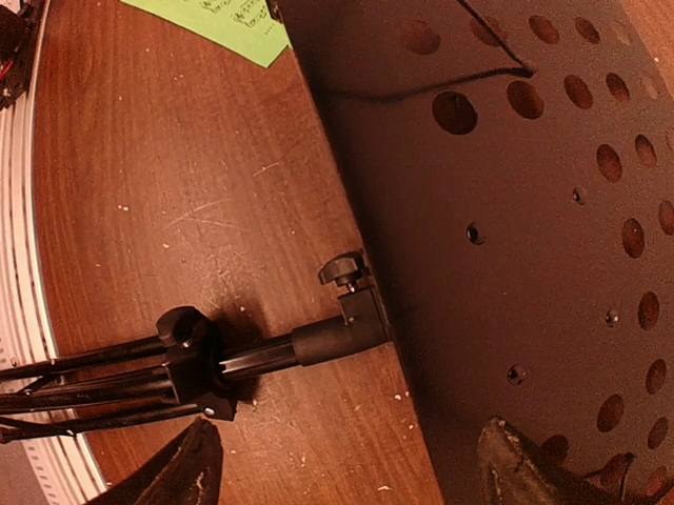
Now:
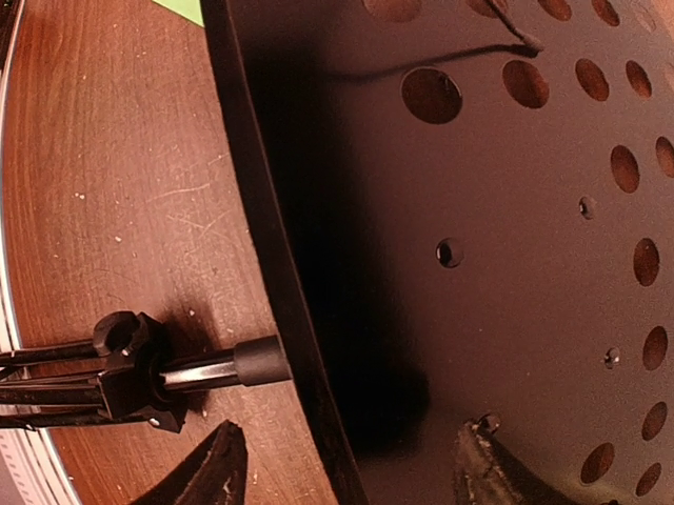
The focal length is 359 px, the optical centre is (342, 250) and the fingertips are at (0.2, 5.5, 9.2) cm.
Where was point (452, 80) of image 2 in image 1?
[468, 99]
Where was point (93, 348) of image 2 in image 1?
[153, 343]
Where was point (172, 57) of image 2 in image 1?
[210, 80]
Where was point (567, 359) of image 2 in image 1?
[575, 319]
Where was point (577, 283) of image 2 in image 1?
[578, 256]
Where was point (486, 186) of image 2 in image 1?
[500, 181]
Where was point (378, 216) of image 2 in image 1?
[420, 205]
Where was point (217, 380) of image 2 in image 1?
[275, 363]
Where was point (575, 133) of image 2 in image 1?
[566, 136]
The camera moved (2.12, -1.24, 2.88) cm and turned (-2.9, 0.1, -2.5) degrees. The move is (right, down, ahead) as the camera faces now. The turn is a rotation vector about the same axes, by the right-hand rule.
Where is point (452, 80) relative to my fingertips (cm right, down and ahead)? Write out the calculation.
Same point in image 1: (468, 99)
Lens distortion: too large to triangulate
Estimated depth ≈ 11.4 cm
Right of the camera ≈ 3.9 cm
Down from the camera ≈ -6.1 cm
From the fingertips = (right, down, depth) - fingertips = (3.9, -6.1, 11.4) - (0.2, 5.5, 9.2) = (3.7, -11.6, 2.2) cm
Is that point where the fingertips would close? no
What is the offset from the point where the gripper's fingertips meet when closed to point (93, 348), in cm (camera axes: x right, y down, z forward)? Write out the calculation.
Same point in image 1: (153, 343)
Lens distortion: too large to triangulate
Estimated depth ≈ 18.4 cm
Right of the camera ≈ -15.9 cm
Down from the camera ≈ 6.3 cm
From the fingertips = (right, down, depth) - fingertips = (-15.9, 6.3, 18.4) - (0.2, 5.5, 9.2) = (-16.1, 0.8, 9.2) cm
Is that point where the fingertips would close? no
